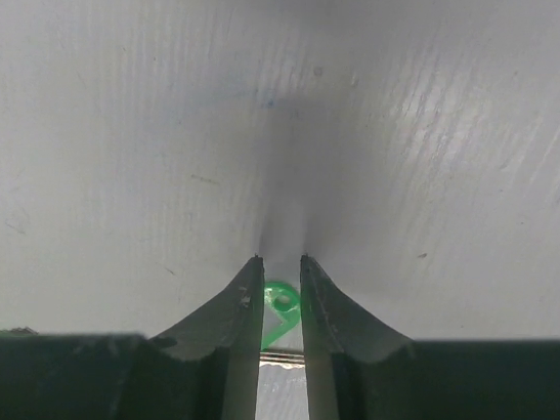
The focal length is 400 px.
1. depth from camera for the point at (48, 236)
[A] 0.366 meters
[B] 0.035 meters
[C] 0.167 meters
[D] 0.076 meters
[C]
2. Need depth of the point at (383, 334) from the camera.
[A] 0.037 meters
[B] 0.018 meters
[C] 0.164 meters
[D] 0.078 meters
[D]
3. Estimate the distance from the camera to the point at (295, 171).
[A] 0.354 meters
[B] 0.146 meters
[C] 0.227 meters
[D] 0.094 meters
[B]
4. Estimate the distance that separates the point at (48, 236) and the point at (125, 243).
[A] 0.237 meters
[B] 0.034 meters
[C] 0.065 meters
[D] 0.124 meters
[B]
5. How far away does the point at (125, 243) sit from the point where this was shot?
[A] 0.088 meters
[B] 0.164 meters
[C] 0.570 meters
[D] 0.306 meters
[B]
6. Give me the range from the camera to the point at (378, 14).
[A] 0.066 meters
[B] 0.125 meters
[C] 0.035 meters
[B]
